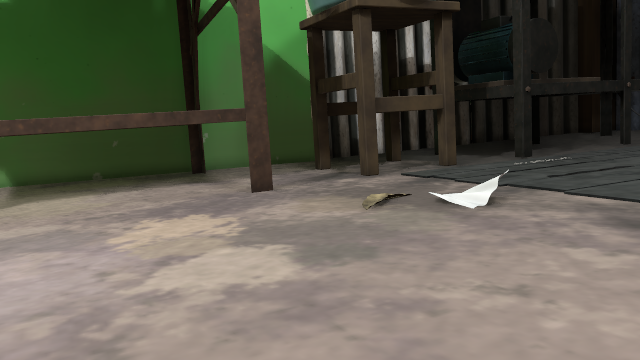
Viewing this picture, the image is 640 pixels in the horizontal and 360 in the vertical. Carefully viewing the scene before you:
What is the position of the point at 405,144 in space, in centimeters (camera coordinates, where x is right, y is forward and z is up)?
(31.0, 189.0, 12.9)

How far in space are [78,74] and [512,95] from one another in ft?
3.888

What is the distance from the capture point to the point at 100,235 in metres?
0.694

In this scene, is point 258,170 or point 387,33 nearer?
point 258,170

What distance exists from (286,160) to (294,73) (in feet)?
0.898

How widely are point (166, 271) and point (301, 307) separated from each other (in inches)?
7.03

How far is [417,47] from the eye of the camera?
1882 mm

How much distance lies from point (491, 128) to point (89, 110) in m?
1.462

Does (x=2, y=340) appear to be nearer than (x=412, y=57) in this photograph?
Yes

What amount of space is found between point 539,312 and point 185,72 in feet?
4.241

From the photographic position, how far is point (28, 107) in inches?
56.84

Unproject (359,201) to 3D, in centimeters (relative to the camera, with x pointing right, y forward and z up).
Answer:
(6.3, 83.5, -3.4)

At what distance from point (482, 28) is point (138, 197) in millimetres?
1099

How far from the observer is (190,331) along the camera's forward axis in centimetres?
35.1

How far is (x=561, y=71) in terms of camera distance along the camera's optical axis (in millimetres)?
2211

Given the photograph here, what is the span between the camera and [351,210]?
760 millimetres

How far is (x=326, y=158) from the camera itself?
1.379 metres

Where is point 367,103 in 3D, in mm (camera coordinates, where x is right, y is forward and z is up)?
(105, 1155, 170)

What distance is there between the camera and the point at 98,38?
58.01 inches

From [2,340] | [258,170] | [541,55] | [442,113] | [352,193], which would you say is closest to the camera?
[2,340]

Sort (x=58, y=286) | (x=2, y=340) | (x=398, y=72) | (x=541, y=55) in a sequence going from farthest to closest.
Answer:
(x=398, y=72) > (x=541, y=55) > (x=58, y=286) > (x=2, y=340)

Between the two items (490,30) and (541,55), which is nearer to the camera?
(541,55)

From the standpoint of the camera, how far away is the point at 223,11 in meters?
1.556
